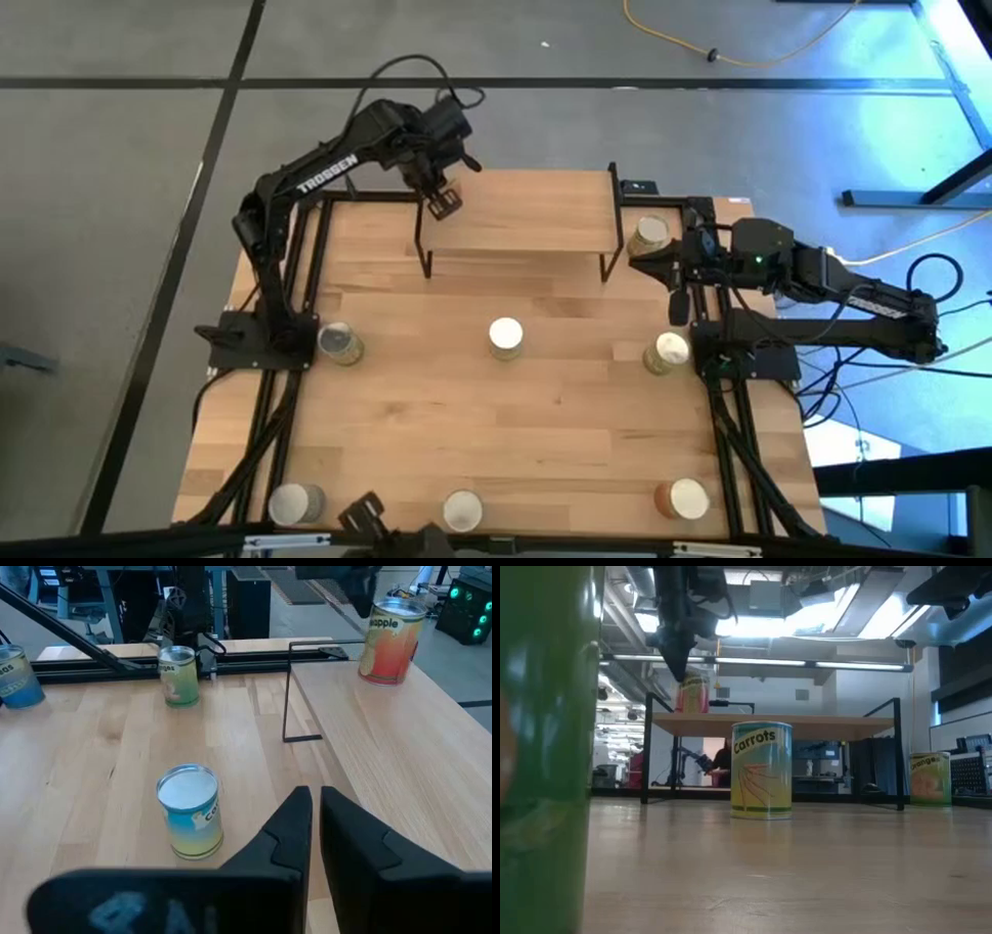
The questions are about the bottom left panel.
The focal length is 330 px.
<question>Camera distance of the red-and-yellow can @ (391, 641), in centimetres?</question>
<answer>It's about 41.9 cm away.</answer>
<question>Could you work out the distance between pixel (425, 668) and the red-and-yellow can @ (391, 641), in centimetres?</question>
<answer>It comes to 273.8 cm.</answer>
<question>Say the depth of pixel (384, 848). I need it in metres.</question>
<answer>0.063 m from the camera.</answer>
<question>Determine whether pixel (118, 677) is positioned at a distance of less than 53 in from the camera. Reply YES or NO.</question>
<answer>YES</answer>
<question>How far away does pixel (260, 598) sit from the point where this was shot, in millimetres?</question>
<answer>Roughly 2467 mm.</answer>
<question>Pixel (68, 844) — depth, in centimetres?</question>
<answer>Somewhere near 43.5 cm.</answer>
